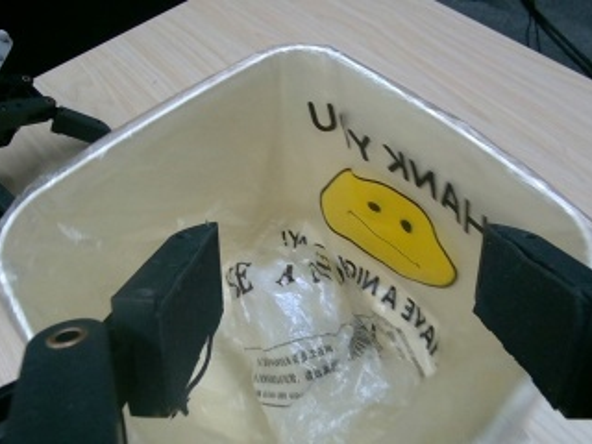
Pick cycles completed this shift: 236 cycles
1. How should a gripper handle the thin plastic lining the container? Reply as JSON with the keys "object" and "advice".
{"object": "thin plastic liner", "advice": "Pinch it gently at the rim and lift slowly so it does not tear or drag the container along."}
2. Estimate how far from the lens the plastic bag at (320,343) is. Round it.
24 cm
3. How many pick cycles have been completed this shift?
236 cycles
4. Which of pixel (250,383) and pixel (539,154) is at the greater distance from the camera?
Pixel (539,154)
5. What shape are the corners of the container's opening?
Rounded
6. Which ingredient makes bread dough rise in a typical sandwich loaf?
Yeast
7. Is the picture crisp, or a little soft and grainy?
A little soft and grainy
